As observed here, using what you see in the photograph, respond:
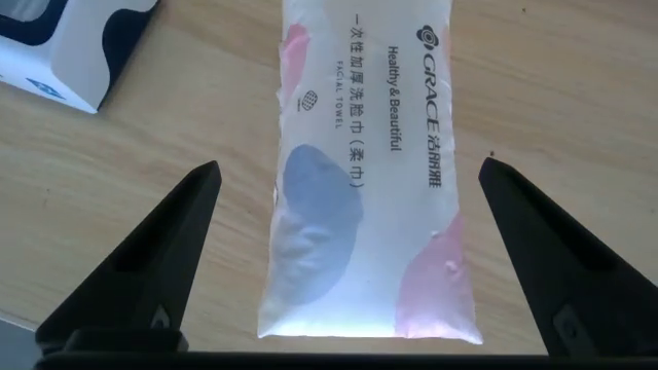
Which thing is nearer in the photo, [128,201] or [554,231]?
[554,231]

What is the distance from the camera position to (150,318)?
7.2cm

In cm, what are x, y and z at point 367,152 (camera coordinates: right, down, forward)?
(1.8, -1.4, 14.9)

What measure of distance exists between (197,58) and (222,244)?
14.5 cm

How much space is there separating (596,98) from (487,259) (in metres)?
0.169

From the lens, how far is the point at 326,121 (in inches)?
6.07

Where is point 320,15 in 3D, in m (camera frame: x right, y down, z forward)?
(-0.003, -0.085, 0.169)

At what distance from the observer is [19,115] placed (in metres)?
0.239

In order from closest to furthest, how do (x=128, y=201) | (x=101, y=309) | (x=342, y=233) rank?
(x=101, y=309) < (x=342, y=233) < (x=128, y=201)

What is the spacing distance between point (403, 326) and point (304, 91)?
0.115 metres

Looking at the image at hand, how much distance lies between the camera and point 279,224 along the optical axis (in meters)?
0.160

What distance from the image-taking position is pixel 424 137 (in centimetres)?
15.4

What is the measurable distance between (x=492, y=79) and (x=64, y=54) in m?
0.301

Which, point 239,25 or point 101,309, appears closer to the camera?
point 101,309

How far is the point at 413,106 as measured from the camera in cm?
15.7

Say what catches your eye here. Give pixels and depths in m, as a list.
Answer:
- pack [359, 154]: 0.149 m

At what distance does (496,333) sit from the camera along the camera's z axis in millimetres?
229

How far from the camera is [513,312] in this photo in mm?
233
